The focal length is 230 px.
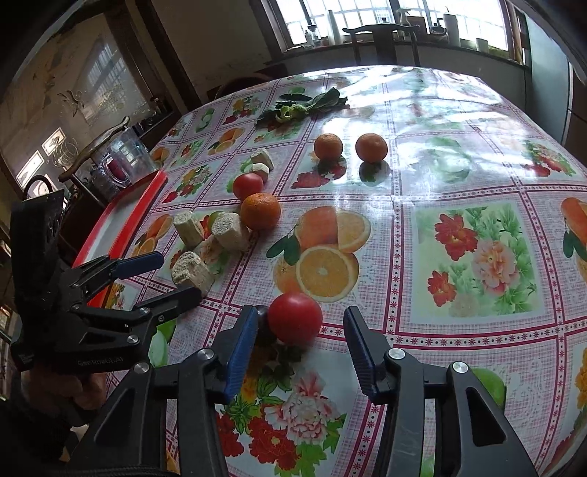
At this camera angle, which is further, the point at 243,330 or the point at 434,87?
the point at 434,87

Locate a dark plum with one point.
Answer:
[262, 323]

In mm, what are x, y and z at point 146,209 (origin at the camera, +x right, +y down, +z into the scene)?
(-269, -76, 326)

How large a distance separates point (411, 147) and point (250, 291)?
23.1cm

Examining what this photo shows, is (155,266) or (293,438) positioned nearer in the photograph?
(293,438)

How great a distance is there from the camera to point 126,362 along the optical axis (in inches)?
3.48

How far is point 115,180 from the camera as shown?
39.8cm

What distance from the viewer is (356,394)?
0.109m

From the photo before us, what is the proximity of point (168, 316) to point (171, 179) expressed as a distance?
1.193 ft

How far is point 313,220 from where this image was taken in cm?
19.8

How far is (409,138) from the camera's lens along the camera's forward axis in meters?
0.231

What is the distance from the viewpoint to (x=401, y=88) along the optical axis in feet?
0.993

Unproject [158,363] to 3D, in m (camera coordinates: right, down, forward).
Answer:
(-0.125, 0.098, 0.154)

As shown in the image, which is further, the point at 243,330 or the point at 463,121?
the point at 463,121

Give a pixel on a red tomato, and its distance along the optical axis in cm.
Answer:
(295, 317), 12.2 cm

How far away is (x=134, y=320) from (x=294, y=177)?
212 mm

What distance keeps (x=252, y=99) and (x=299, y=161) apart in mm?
324

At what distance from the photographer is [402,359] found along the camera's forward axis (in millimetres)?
70

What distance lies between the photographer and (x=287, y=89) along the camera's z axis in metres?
0.413
